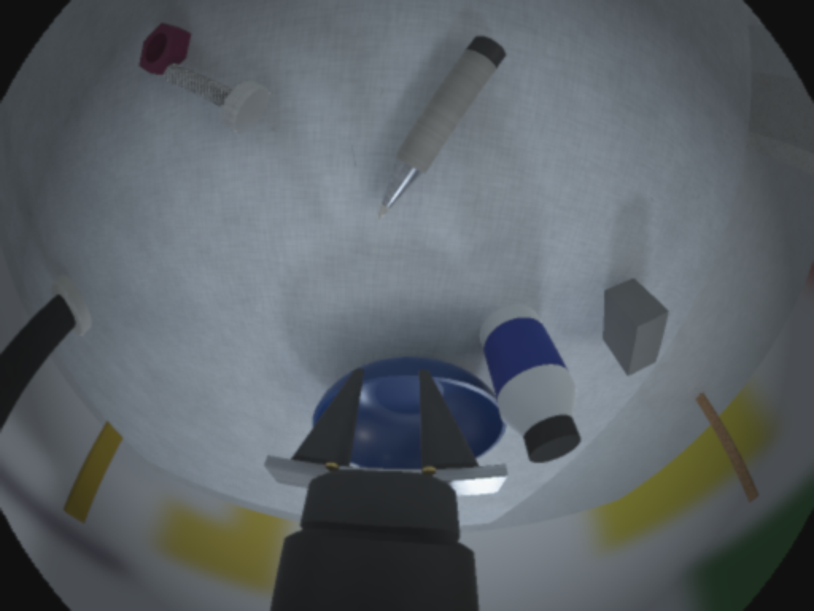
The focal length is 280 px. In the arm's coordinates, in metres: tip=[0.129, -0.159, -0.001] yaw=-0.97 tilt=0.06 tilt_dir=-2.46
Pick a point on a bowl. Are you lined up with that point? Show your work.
Bowl: pixel (398, 411)
Where the gripper would land: (395, 317)
Offset right in the image ≈ 0.001 m
Offset up in the image ≈ -0.107 m
Image right, in the arm's axes = (cos(yaw), sin(yaw)) = (cos(-0.97), sin(-0.97)) = (0.565, -0.825)
Image up, in the arm's axes = (-sin(yaw), cos(yaw)) = (0.825, 0.565)
Move = offset right × image right + offset up × image up = 0.001 × (0.565, -0.825) + (-0.107) × (0.825, 0.565) = (-0.088, -0.061) m
Goal = tip + move = (0.129, -0.159) + (-0.088, -0.061) = (0.041, -0.220) m
Length of the move = √((-0.088)² + (-0.061)²) = 0.107 m
Lined up (within 0.02 m)? 0.107 ≥ 0.02, so no
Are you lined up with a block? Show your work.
Block: pixel (633, 325)
Where the gripper would land: (395, 317)
Offset right in the image ≈ 0.163 m
Offset up in the image ≈ 0.023 m, after correcting for the viewing angle (in raw pixels, the point is below the landing spot)
Image right, in the arm's axes = (cos(yaw), sin(yaw)) = (cos(-0.97), sin(-0.97)) = (0.565, -0.825)
Image up, in the arm's axes = (-sin(yaw), cos(yaw)) = (0.825, 0.565)
Move = offset right × image right + offset up × image up = 0.163 × (0.565, -0.825) + 0.023 × (0.825, 0.565) = (0.111, -0.121) m
Goal = tip + move = (0.129, -0.159) + (0.111, -0.121) = (0.240, -0.280) m
Length of the move = √(0.111² + (-0.121)²) = 0.164 m
Lined up (within 0.02 m)? 0.164 ≥ 0.02, so no
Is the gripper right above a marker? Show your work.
Marker: pixel (442, 115)
Where the gripper would land: (395, 317)
Offset right in the image ≈ 0.025 m
Offset up in the image ≈ 0.128 m
Image right, in the arm's axes = (cos(yaw), sin(yaw)) = (cos(-0.97), sin(-0.97)) = (0.565, -0.825)
Image up, in the arm's axes = (-sin(yaw), cos(yaw)) = (0.825, 0.565)
Move = offset right × image right + offset up × image up = 0.025 × (0.565, -0.825) + 0.128 × (0.825, 0.565) = (0.120, 0.052) m
Goal = tip + move = (0.129, -0.159) + (0.120, 0.052) = (0.249, -0.107) m
Length of the move = √(0.120² + 0.052²) = 0.131 m
Lined up (within 0.02 m)? 0.131 ≥ 0.02, so no
